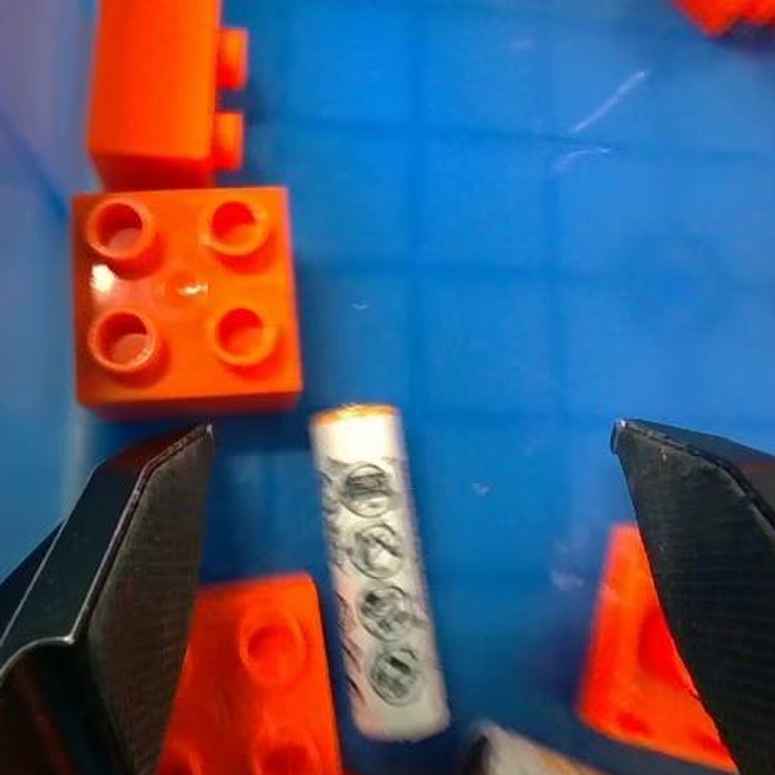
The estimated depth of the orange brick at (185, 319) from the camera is 3.7 inches.
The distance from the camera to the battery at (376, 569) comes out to 3.9 inches.
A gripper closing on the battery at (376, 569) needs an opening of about 0.5 inches.
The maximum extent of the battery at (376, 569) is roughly 2.0 inches.
